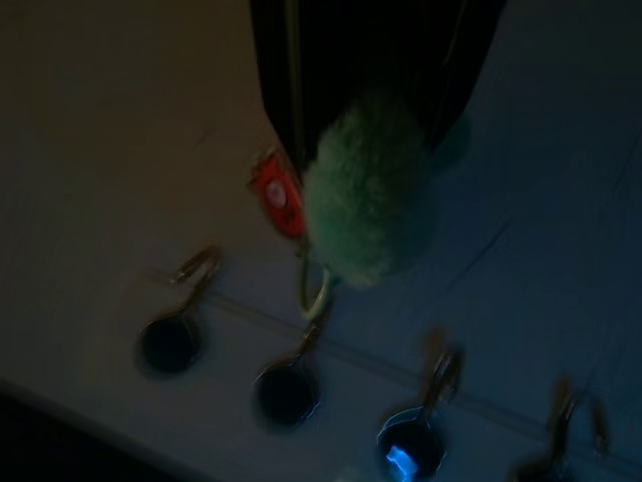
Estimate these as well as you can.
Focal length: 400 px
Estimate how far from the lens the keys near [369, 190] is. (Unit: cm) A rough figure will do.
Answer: 7 centimetres
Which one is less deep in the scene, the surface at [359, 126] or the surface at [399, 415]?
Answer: the surface at [359, 126]
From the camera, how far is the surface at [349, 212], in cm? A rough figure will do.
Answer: 7 centimetres
